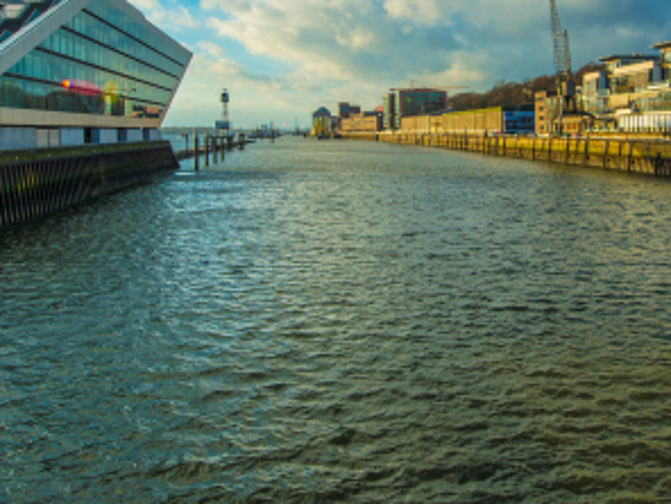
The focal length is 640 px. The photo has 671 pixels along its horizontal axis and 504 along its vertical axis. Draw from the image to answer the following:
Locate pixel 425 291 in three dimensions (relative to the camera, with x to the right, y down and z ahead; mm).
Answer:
(2753, 1047, 19550)

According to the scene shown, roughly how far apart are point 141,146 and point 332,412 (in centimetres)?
6711

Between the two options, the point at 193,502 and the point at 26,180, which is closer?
the point at 193,502

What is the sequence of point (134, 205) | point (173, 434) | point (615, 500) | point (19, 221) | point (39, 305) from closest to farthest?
point (615, 500) < point (173, 434) < point (39, 305) < point (19, 221) < point (134, 205)

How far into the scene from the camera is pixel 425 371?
43.3ft

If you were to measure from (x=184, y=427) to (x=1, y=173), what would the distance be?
98.6 ft

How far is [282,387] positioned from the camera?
41.3 feet

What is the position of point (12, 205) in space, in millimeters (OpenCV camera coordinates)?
(-18047, -2957, 37159)

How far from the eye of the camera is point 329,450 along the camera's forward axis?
33.4 feet

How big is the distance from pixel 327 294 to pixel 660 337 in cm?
908

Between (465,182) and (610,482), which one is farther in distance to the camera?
(465,182)

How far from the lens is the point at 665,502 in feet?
27.9

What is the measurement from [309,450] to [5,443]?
462cm

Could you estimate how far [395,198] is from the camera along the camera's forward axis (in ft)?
160

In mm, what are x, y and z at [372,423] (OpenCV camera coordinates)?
(651, 2668, 10972)

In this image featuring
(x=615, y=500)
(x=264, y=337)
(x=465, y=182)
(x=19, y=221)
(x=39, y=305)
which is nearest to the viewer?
(x=615, y=500)

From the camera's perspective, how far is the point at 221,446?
10383 mm

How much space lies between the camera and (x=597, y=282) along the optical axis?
2018 cm

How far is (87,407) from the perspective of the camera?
11.9m

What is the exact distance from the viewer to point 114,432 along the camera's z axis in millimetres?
10923

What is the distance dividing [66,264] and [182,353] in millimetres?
12312

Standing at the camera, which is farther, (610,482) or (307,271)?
(307,271)

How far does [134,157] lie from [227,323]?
56405 mm
